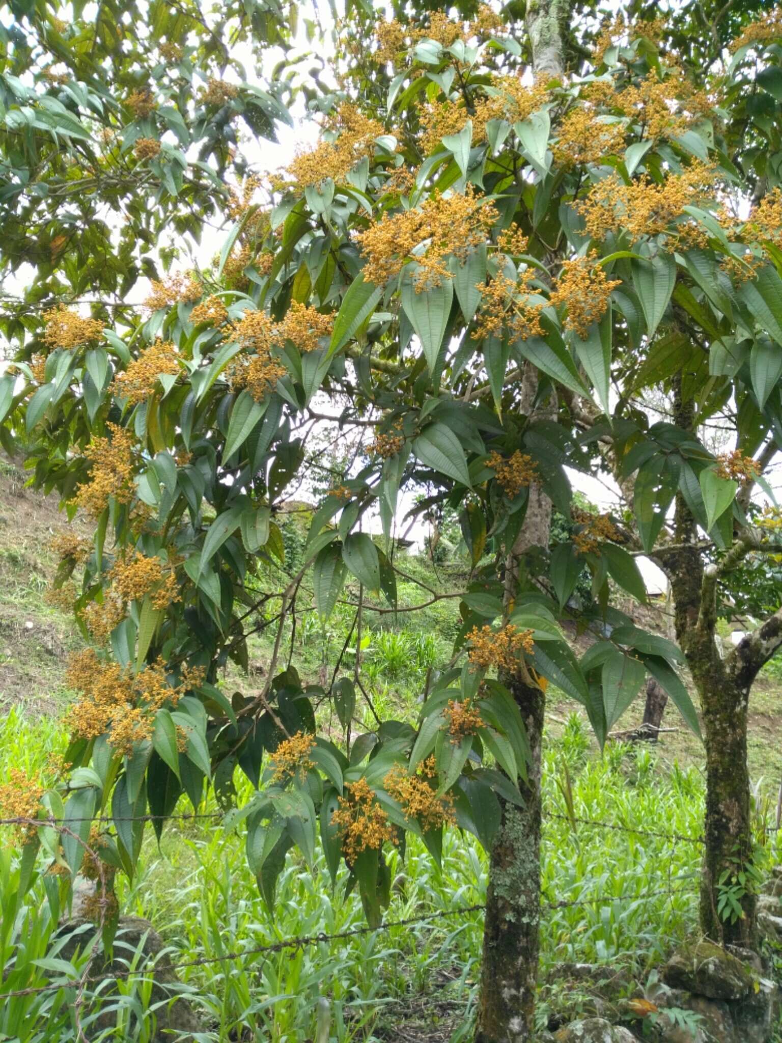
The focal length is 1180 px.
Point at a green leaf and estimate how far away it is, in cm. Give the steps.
Location: (597, 358)
Edge pixels: (606, 415), (609, 303)
Apparent size = sqrt((609 - 606)^2 + (415 - 303)^2) = 112 px
Real size ≈ 23.7 cm
Depth = focal length * real size / apparent size = 1180 * 23.7 / 112 = 249.7 cm
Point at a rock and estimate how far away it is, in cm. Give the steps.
Location: (708, 972)
Edge pixels: (667, 962), (754, 984)
Apparent size = sqrt((754 - 667)^2 + (984 - 962)^2) = 90 px
Real size ≈ 30.9 cm
Depth = focal length * real size / apparent size = 1180 * 30.9 / 90 = 405.1 cm
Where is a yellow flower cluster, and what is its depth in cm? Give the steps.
Location: (643, 202)
Edge pixels: (584, 219), (712, 184)
Apparent size = sqrt((712 - 584)^2 + (219 - 184)^2) = 133 px
Real size ≈ 29.5 cm
Depth = focal length * real size / apparent size = 1180 * 29.5 / 133 = 261.7 cm
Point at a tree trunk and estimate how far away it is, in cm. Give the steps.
Location: (725, 807)
Edge pixels: (723, 671), (729, 943)
Apparent size = sqrt((729 - 723)^2 + (943 - 671)^2) = 272 px
Real size ≈ 100.0 cm
Depth = focal length * real size / apparent size = 1180 * 100.0 / 272 = 433.8 cm
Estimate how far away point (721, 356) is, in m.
2.739
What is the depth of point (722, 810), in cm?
437.4
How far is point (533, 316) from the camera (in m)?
2.528
